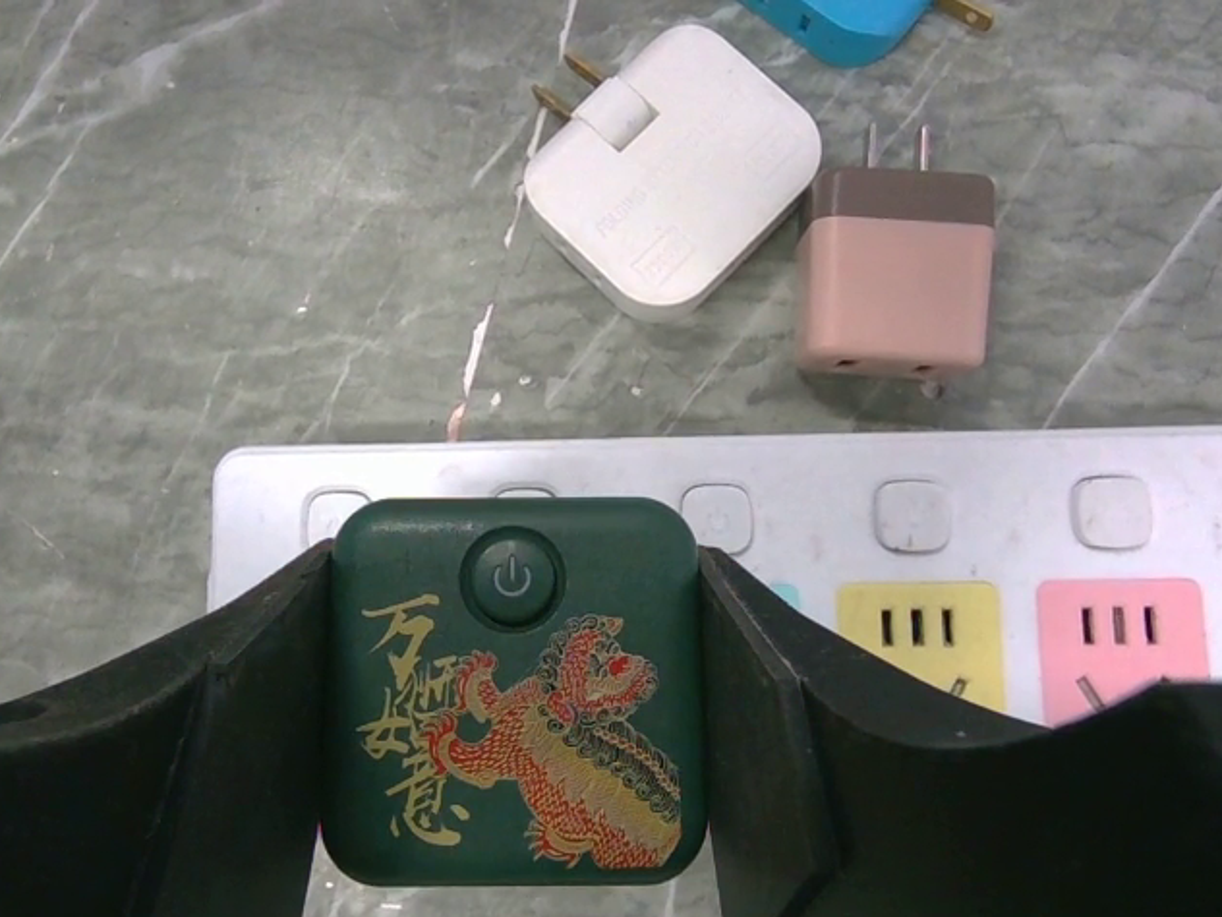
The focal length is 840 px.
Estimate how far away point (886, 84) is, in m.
0.222
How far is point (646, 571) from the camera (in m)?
0.125
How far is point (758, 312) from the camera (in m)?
0.218
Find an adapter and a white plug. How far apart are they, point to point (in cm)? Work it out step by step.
Adapter: at (900, 223), depth ≈ 19.2 cm
White plug: at (671, 173), depth ≈ 20.7 cm
Gap in the image plane ≈ 5.3 cm
Depth gap = 20.7 − 19.2 = 1.5 cm
Total distance = √(gap in the image plane² + depth gap²) = √(5.3² + 1.5²) = 5.5 cm
